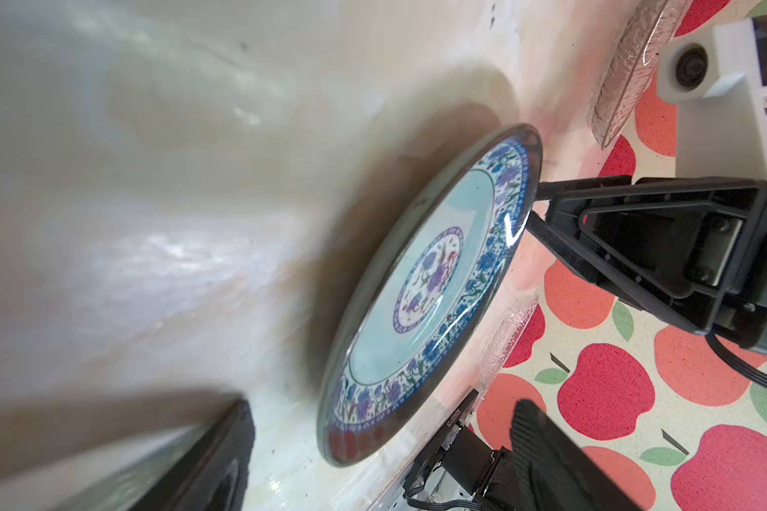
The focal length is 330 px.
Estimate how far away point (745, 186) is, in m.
0.138
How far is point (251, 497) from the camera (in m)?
0.126
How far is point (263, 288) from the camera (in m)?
0.082
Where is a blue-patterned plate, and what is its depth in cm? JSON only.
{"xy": [438, 265], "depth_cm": 15.9}
